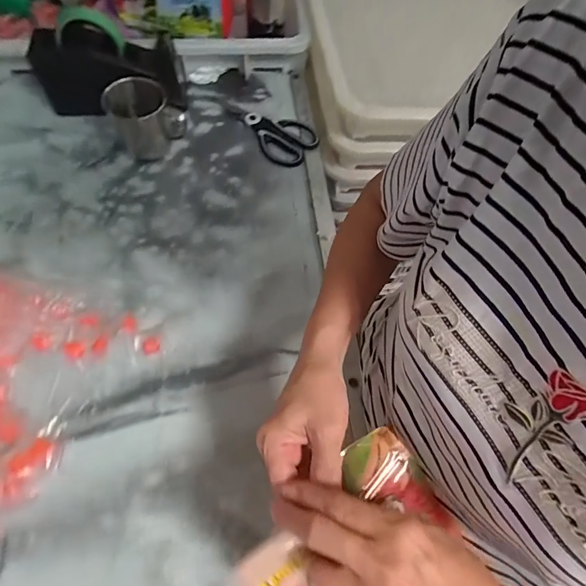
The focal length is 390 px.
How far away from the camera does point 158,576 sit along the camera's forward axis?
354mm

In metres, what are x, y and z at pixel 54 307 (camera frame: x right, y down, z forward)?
(-0.259, 0.015, 0.422)

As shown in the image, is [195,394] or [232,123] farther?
[232,123]

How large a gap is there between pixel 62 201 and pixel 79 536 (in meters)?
0.41

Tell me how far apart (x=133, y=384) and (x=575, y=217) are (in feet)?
1.38

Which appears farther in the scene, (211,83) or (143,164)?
(211,83)

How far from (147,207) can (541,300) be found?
491mm

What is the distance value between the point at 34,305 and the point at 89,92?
35.6 centimetres

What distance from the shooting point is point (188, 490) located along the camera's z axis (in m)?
0.39

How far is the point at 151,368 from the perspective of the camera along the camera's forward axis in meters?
0.44

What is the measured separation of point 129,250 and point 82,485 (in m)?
0.28

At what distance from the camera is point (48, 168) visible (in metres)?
0.55

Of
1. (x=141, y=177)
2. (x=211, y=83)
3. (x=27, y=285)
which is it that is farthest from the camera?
(x=211, y=83)

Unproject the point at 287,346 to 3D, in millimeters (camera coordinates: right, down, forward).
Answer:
(-6, 63, 459)

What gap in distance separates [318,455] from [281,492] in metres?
0.04

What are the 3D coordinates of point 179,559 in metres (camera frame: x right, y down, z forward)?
(-0.105, 0.247, 0.360)

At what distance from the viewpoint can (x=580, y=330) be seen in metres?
0.21

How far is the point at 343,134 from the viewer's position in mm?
586

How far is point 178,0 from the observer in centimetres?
59.0

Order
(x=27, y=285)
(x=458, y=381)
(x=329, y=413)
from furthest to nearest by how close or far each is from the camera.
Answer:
1. (x=27, y=285)
2. (x=329, y=413)
3. (x=458, y=381)

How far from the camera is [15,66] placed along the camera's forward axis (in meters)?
0.63

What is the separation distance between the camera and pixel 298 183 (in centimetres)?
58.3

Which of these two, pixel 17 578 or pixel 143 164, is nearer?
pixel 17 578
